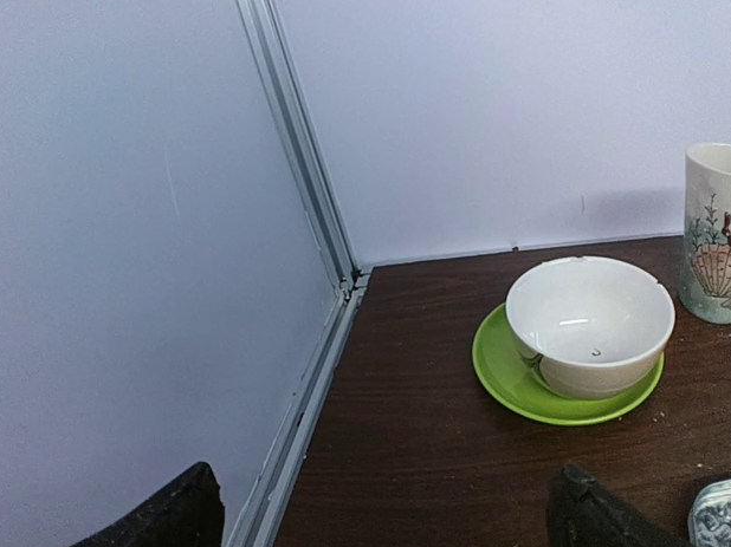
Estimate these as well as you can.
Q1. distance camera the spot at (510, 411)
A rough figure will do. Use a full sentence.
A1. In this image, the depth of the spot at (510, 411) is roughly 26 cm.

Q2. what is distance of the spot at (293, 167) to the camera
A rough figure will do. Use a full sentence.
A2. In camera coordinates, the spot at (293, 167) has a depth of 44 cm.

Q3. Say the depth of the spot at (208, 158). A rough figure will do. Use a full sentence.
A3. The spot at (208, 158) sits 30 cm from the camera.

Q4. What is the distance between the camera and the spot at (172, 399)? A rough figure will do. Use a full sentence.
A4. In this image, the depth of the spot at (172, 399) is roughly 23 cm.

Q5. Tell me: the spot at (217, 174) or the spot at (450, 317), which is nearer the camera? Use a full sentence.
A5. Between the spot at (217, 174) and the spot at (450, 317), the one more in the foreground is the spot at (217, 174).

Q6. Quick one: depth of the spot at (487, 127)? A rough figure will do. Use a full sentence.
A6. Along the camera's viewing axis, the spot at (487, 127) is 41 cm out.

Q7. Can you estimate how far the spot at (510, 411) is from the spot at (208, 158)? A rough figure will do. Use a full sentence.
A7. The distance from the spot at (208, 158) to the spot at (510, 411) is 31 cm.

